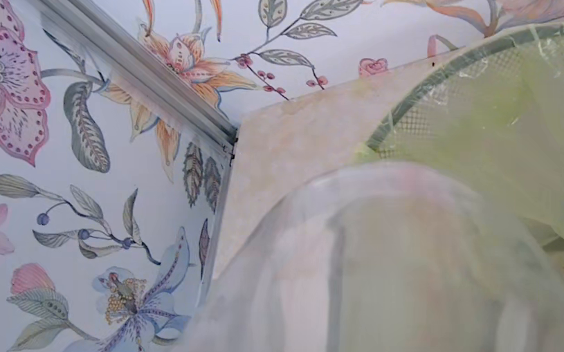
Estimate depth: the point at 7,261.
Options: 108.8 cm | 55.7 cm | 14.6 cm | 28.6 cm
55.7 cm
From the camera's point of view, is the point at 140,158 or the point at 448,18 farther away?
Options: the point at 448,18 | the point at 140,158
the point at 140,158
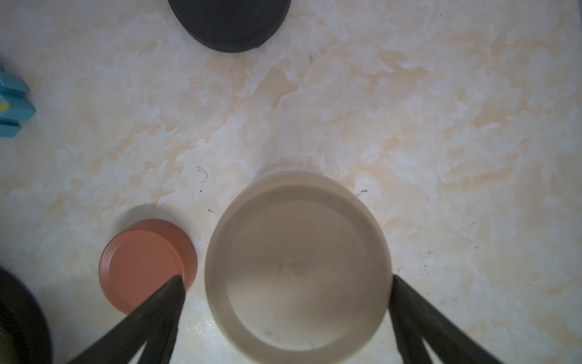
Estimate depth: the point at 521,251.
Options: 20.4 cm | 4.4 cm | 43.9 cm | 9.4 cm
20.4 cm
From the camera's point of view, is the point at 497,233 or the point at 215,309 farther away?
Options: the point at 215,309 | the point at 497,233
the point at 497,233
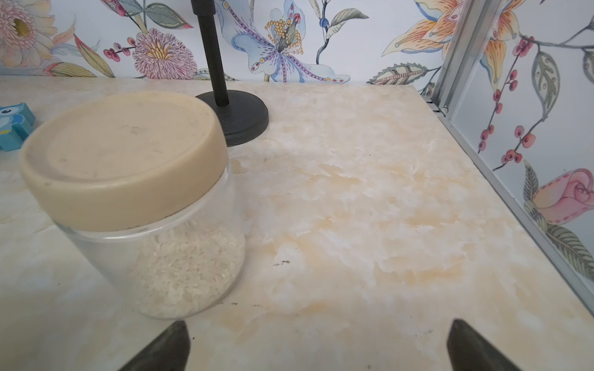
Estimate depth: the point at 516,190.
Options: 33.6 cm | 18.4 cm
33.6 cm
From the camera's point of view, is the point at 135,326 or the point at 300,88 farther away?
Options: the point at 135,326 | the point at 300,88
the point at 300,88
